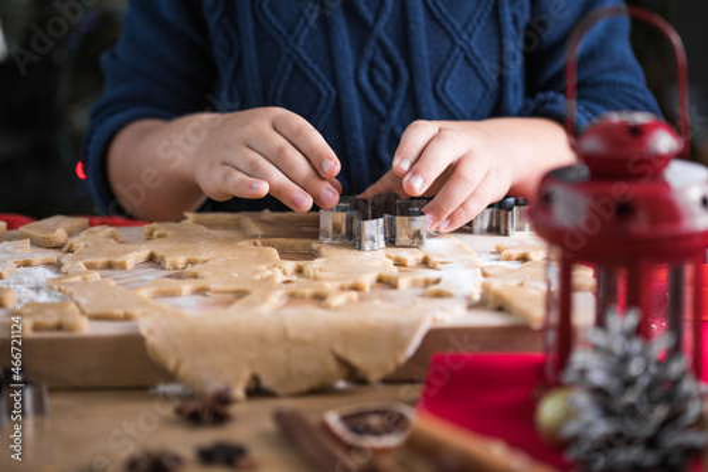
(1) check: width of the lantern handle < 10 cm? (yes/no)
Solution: yes
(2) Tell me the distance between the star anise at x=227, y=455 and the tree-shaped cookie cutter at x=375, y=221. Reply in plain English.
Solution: Best guess: 30.6 cm.
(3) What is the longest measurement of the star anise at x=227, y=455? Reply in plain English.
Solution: Estimated 2.8 cm.
